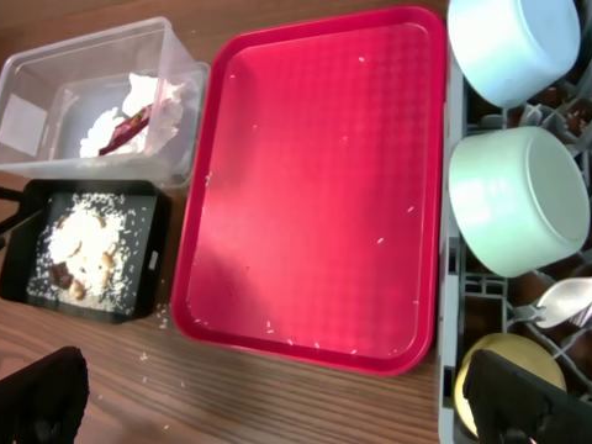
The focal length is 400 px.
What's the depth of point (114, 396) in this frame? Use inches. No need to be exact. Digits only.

19

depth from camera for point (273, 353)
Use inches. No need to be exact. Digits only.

17

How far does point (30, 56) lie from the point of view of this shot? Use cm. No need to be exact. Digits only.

57

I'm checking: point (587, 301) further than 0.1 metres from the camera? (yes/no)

Yes

